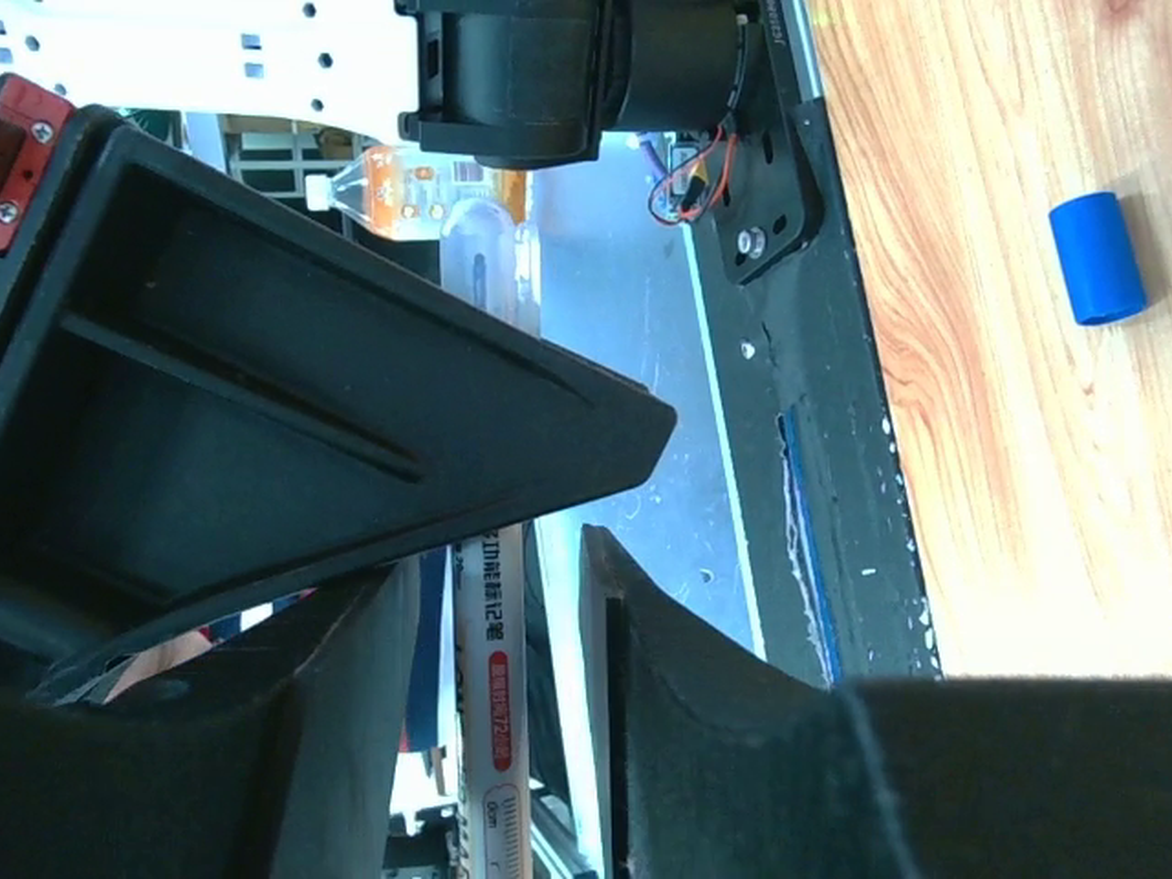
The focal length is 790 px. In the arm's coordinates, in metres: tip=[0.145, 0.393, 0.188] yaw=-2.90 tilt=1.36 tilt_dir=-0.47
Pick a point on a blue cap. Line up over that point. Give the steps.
Blue cap: pixel (1096, 255)
Spot straight below the gripper: (1169, 483)
Offset right in the image: about -0.015 m
Offset up in the image: about 0.056 m
Image right, in the arm's axes = (cos(yaw), sin(yaw)) = (cos(-2.90), sin(-2.90)) = (-0.971, -0.239)
Image up, in the arm's axes = (-sin(yaw), cos(yaw)) = (0.239, -0.971)
Move = offset right * image right + offset up * image up = -0.015 * (-0.971, -0.239) + 0.056 * (0.239, -0.971) = (0.028, -0.051) m
New position = tip + move = (0.145, 0.393) + (0.028, -0.051) = (0.173, 0.342) m
Length of the move = sqrt(0.028^2 + (-0.051)^2) = 0.058 m
Lined up already (within 0.02 m)? 0.058 >= 0.02, so no
